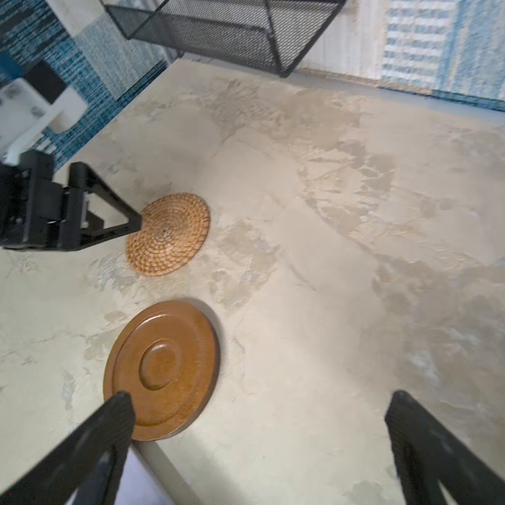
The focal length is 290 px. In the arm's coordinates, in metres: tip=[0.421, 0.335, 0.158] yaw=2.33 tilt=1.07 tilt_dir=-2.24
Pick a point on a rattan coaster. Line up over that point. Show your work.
Rattan coaster: at (168, 240)
Where the gripper would land: (308, 432)
Offset right in the picture ≈ -0.139 m
Offset up in the picture ≈ 0.179 m
Picture right, in the arm's axes = (cos(yaw), sin(yaw)) = (cos(2.33), sin(2.33)) = (-0.688, 0.725)
Picture up, in the arm's axes = (-sin(yaw), cos(yaw)) = (-0.725, -0.688)
Move = offset right × picture right + offset up × picture up = -0.139 × (-0.688, 0.725) + 0.179 × (-0.725, -0.688) = (-0.034, -0.224) m
Target = tip + move = (0.421, 0.335) + (-0.034, -0.224) = (0.387, 0.111) m
Distance to move = √((-0.034)² + (-0.224)²) = 0.227 m
Lined up before the move (within 0.02 m)? 0.227 ≥ 0.02, so no
